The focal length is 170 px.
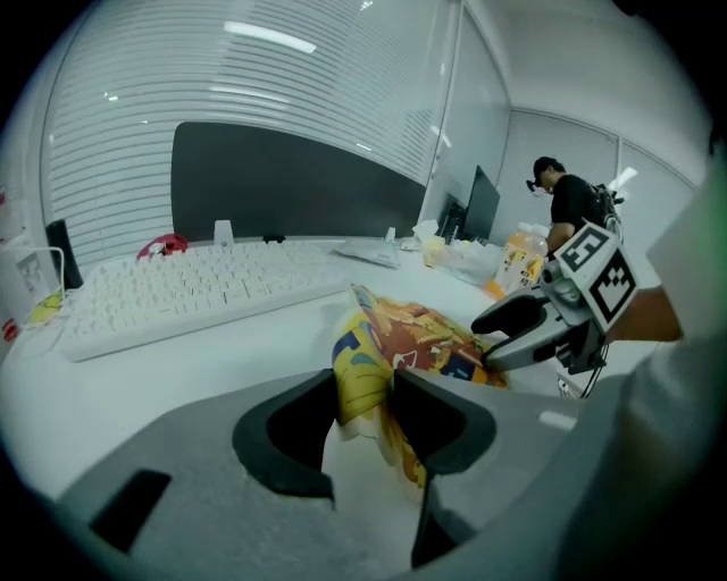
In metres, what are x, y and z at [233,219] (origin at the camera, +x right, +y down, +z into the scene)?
(-0.280, -0.147, 0.305)

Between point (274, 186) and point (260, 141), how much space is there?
103mm

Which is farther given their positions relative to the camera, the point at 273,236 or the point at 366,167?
the point at 366,167

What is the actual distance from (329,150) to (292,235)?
0.773ft

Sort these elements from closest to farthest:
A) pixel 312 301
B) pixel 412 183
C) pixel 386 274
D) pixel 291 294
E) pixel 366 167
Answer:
1. pixel 291 294
2. pixel 312 301
3. pixel 386 274
4. pixel 366 167
5. pixel 412 183

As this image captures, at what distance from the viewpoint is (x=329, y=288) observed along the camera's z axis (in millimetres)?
233

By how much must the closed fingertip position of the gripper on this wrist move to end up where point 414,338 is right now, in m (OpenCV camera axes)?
(0.043, -0.002, 0.054)

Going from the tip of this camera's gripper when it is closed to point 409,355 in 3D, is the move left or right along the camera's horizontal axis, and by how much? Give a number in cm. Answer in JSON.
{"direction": "right", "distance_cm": 3.4}

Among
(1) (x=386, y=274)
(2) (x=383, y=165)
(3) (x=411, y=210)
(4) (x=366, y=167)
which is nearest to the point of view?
(1) (x=386, y=274)

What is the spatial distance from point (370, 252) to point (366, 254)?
0.023 metres

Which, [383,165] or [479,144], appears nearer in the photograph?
[383,165]

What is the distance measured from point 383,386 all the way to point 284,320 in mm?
132

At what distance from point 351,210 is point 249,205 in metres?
0.282

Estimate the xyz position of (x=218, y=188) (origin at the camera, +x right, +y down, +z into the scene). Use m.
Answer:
(-0.289, -0.198, 0.254)

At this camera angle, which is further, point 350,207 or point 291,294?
point 350,207

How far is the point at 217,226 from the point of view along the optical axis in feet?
0.934

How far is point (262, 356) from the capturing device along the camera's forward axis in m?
0.133

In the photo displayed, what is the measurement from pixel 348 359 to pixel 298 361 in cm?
6.5

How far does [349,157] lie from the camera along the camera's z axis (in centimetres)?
39.0

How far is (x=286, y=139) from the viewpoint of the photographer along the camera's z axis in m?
0.283

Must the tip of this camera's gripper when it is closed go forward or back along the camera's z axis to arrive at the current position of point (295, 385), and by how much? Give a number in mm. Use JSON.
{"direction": "back", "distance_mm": 41}

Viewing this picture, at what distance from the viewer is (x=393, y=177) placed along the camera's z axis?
0.518 m

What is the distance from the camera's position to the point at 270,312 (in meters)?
0.182

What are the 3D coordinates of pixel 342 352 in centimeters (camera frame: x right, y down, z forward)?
(-1.3, 4.1, 10.4)

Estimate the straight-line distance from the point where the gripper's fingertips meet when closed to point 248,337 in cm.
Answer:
12.5

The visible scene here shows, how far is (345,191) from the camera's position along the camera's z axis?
44.4 cm

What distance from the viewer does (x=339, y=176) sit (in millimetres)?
408
